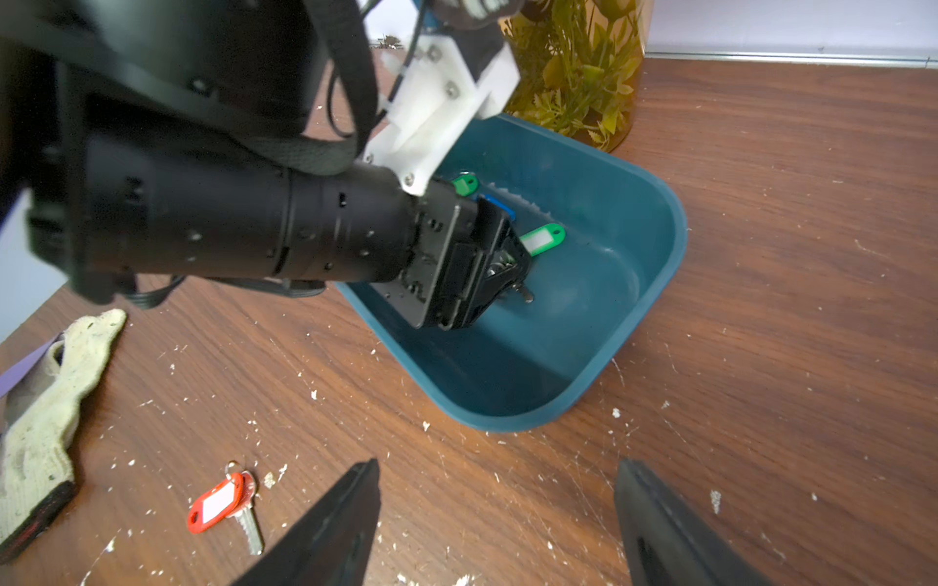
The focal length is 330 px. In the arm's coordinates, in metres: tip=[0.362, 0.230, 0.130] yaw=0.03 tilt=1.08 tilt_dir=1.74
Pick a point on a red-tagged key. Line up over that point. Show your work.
Red-tagged key: at (220, 501)
Spot straight below the gripper: (534, 507)
Offset right in the image ~ -0.219 m
Offset up in the image ~ 0.005 m
Image right, in the arm's axes = (cos(yaw), sin(yaw)) = (cos(0.03), sin(0.03)) = (1.000, 0.030)
Image up, in the arm's axes = (-sin(yaw), cos(yaw)) = (-0.030, 1.000)
Move = offset right * image right + offset up * image up = -0.219 * (1.000, 0.030) + 0.005 * (-0.030, 1.000) = (-0.219, -0.002) m
New position = tip + move = (0.362, 0.230) + (-0.219, -0.002) = (0.143, 0.228) m
Distance to move = sqrt((-0.219)**2 + (-0.002)**2) = 0.219 m
Already lined up (within 0.02 m)? 0.219 >= 0.02, so no
